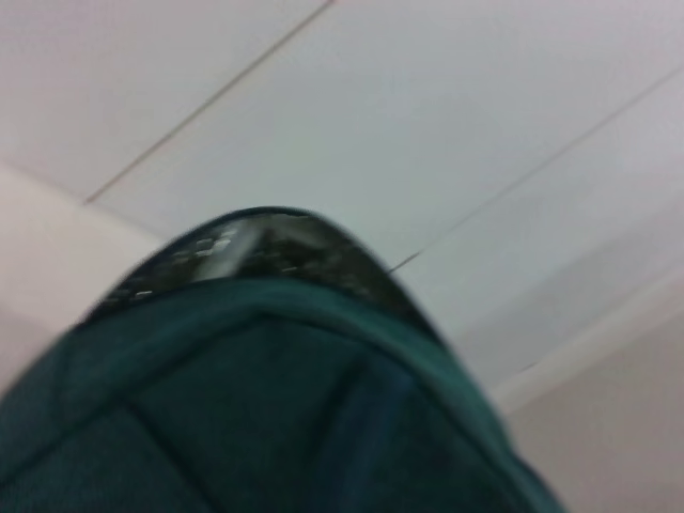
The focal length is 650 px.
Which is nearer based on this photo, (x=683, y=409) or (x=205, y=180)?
(x=205, y=180)

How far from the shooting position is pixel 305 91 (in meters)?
0.496

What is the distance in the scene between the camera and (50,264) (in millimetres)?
493

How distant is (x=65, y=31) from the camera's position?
38.4cm

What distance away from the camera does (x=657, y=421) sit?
1.600 m

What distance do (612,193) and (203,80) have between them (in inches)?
25.08

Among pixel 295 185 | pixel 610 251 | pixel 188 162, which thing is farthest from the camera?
pixel 610 251

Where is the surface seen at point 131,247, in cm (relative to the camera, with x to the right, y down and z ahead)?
(-16.1, -1.0, 51.7)

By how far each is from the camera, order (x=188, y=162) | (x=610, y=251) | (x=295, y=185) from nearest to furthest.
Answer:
(x=188, y=162) < (x=295, y=185) < (x=610, y=251)

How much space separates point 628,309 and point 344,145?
104.3 cm

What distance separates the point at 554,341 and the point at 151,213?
102.6 cm

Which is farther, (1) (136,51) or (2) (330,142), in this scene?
(2) (330,142)

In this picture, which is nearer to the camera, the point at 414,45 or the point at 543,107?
the point at 414,45

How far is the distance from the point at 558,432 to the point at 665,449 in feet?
0.799

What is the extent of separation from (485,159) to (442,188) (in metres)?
0.052

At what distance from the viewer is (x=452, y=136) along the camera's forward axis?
24.51 inches

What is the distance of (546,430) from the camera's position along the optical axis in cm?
167.8

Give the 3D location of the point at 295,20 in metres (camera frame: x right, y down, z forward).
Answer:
(-0.027, -0.162, 0.443)

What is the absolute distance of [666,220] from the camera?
1.052 metres

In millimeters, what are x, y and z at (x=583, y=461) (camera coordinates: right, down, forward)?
(615, 501, 1635)

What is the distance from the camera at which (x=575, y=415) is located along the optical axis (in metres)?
1.664

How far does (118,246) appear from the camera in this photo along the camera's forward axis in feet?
1.671

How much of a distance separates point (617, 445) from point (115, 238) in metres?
1.482
